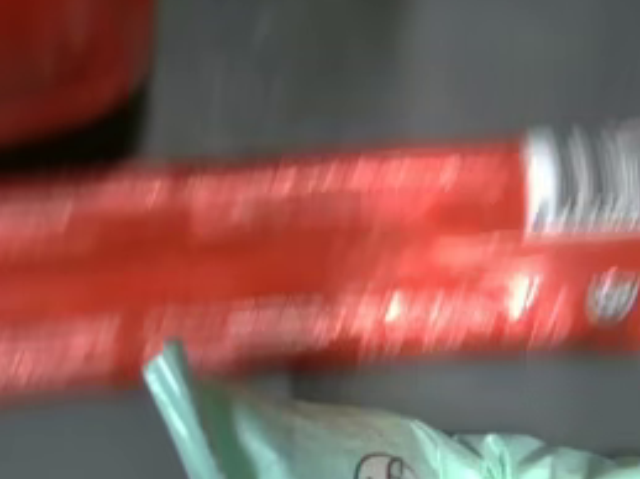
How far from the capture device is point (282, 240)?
99mm

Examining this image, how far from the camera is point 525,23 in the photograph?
0.370 feet

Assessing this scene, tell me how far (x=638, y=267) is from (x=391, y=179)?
37 mm

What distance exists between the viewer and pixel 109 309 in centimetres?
9.6

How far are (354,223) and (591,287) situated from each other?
34mm

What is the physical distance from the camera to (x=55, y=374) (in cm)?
9.6

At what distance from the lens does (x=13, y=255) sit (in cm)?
9.5

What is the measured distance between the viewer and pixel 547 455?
11.0 centimetres

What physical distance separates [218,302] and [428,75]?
42mm

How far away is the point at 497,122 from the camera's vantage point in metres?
0.11

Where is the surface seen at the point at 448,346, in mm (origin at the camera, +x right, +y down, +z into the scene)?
(17, 14, 105)

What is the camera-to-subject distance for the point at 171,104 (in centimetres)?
10.6

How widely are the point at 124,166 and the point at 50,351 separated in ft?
0.08

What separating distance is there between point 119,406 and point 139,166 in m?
0.03

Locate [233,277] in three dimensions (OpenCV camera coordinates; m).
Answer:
(-0.010, 0.005, 0.099)

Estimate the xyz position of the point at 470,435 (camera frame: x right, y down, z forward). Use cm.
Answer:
(2.2, 2.8, 11.3)

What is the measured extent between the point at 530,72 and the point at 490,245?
2.7 cm

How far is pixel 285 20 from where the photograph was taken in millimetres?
108
